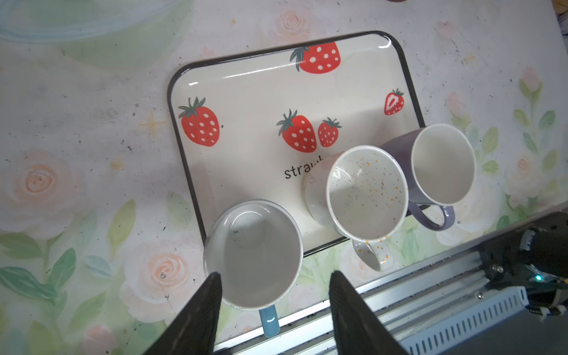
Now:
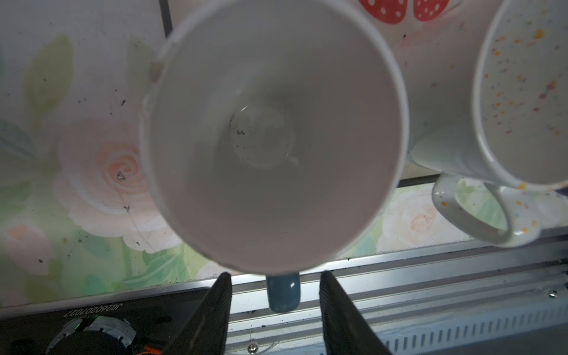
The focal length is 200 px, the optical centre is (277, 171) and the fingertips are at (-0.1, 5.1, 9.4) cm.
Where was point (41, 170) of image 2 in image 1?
[113, 283]
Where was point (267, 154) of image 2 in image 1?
[254, 241]
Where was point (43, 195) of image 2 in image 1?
[112, 300]
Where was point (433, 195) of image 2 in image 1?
[354, 246]
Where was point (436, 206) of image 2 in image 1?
[357, 253]
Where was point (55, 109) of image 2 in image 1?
[124, 242]
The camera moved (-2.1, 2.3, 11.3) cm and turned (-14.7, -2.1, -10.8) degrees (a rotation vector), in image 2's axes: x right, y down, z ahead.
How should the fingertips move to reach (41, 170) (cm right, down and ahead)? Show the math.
Match in image 1: (113, 283)
Lens distortion: small
Without the rotation = (113, 283) rotated by (14.7, 2.1, 10.8) degrees = (126, 194)
Disparity in x = 126 − 41 = 85 px
Pixels from centre = 126 − 277 = -151 px
Depth = (focal length × move right − pixels from centre × move ahead) ÷ disparity = (200 × (-2.1) − (-151) × 11.3) ÷ 85 = (-420 − (-1706.3)) ÷ 85 = 1286.3 ÷ 85 = 15.1 cm
Right of the camera = (x − centre x) × depth ÷ focal length = (41 − 277) × 15.1 ÷ 200 = -17.8 cm
Down from the camera = (y − centre y) × depth ÷ focal length = (170 − 171) × 15.1 ÷ 200 = -0.1 cm
From the fingertips = (right, down, depth) − fingertips = (-17.8, -0.1, 15.1) − (-0.1, 5.1, 9.4) = (-17.7, -5.2, 5.7) cm
Between the fingers? no
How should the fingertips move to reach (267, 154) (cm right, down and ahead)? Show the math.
Match in image 1: (254, 241)
Lens distortion: small, but non-square pixels can throw off triangulation
Estimated depth ≈ 15.7 cm
Right of the camera ≈ -0.7 cm
Down from the camera ≈ -1.2 cm
From the fingertips = (right, down, depth) − fingertips = (-0.7, -1.2, 15.7) − (-0.1, 5.1, 9.4) = (-0.6, -6.3, 6.3) cm
Between the fingers? no
